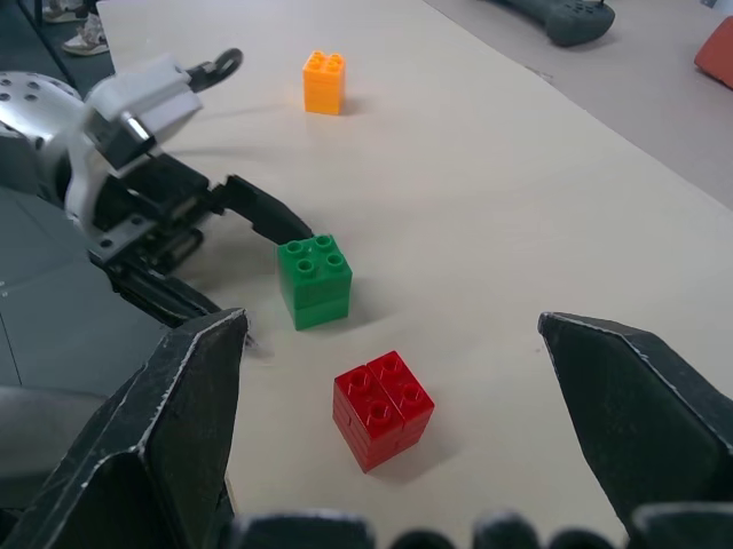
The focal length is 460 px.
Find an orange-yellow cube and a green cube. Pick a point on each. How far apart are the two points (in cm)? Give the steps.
Orange-yellow cube: pixel (324, 71), depth ~ 36.7 cm
Green cube: pixel (314, 268), depth ~ 22.0 cm
Difference in the image plane ~ 16.2 cm
Depth difference = 36.7 - 22.0 = 14.7 cm
Distance = sqrt(difference in the image plane**2 + depth difference**2) = sqrt(16.2**2 + 14.7**2) = 21.9 cm
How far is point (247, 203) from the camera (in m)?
0.26
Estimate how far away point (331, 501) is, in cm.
19.0
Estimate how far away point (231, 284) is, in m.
0.26
